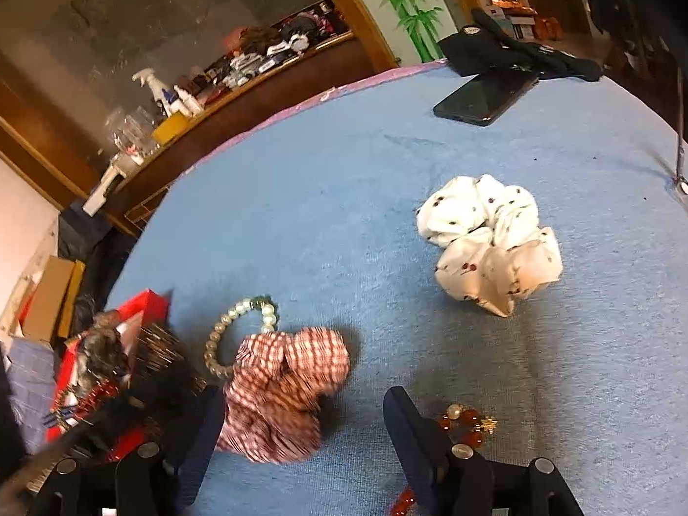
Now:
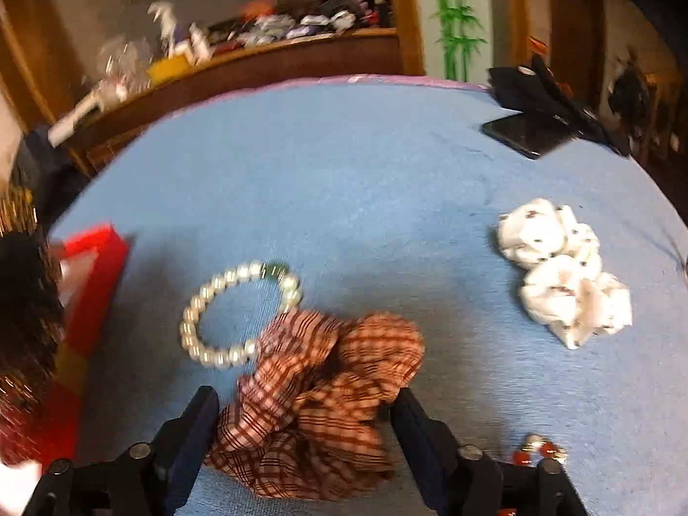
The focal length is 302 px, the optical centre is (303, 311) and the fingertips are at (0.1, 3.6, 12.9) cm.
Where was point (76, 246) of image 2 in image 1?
[127, 310]
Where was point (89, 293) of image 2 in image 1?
[142, 345]
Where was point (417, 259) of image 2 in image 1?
[364, 266]
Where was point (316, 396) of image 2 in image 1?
[269, 396]
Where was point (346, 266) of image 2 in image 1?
[311, 285]
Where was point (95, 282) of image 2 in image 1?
[144, 336]
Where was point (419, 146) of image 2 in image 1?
[376, 152]
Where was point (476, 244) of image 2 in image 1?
[414, 237]
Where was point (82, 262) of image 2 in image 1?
[135, 321]
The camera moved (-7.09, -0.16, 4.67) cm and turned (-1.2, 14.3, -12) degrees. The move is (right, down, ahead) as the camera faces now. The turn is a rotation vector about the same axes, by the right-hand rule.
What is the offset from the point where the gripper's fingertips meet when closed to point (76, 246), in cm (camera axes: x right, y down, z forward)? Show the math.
Match in image 1: (127, 310)
Lens distortion: too large to triangulate
Depth ≈ 21.9 cm
Right of the camera ≈ -21.2 cm
Down from the camera ≈ -6.1 cm
From the fingertips = (right, down, depth) - fingertips = (-21.2, -6.1, 21.9) - (0.1, 3.6, 12.9) = (-21.3, -9.7, 9.0) cm
Is that point where the fingertips would close? no
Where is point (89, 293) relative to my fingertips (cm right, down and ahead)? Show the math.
Match in image 1: (142, 345)
Lens distortion: too large to triangulate
Depth ≈ 17.7 cm
Right of the camera ≈ -15.3 cm
Down from the camera ≈ -1.3 cm
From the fingertips = (right, down, depth) - fingertips = (-15.3, -1.3, 17.7) - (0.1, 3.6, 12.9) = (-15.4, -4.9, 4.8) cm
Is that point where the fingertips would close? no
